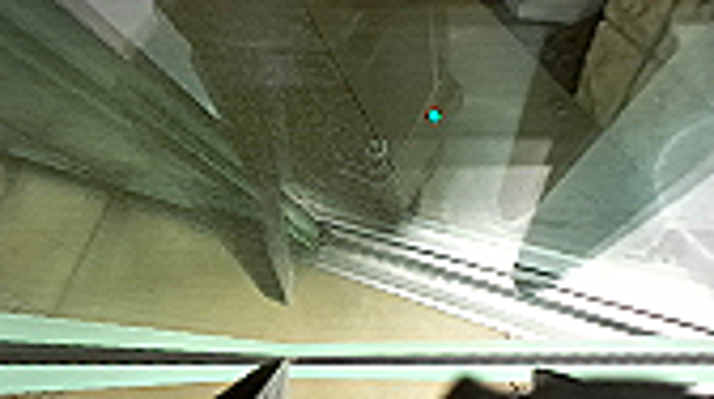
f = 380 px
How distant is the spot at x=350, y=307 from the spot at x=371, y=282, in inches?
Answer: 3.7 inches
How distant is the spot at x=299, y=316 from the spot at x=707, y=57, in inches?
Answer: 37.5 inches
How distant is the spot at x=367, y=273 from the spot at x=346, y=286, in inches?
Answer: 2.9 inches
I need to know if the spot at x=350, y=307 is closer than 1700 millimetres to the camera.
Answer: yes
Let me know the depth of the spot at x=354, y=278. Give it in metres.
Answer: 1.096 metres
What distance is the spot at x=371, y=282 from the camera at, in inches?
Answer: 43.0 inches
